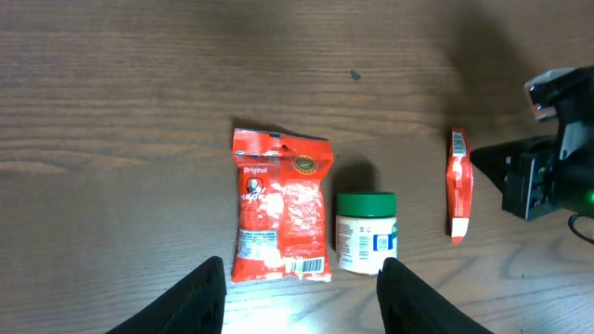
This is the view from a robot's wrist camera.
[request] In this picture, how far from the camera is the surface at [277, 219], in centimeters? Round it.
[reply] 32 cm
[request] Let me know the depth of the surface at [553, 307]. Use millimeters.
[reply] 451 mm
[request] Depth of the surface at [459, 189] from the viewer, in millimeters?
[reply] 399 mm
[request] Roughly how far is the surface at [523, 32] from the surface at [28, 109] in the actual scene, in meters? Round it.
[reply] 0.64 m
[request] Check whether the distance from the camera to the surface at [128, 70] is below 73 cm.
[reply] yes
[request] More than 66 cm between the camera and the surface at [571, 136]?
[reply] no
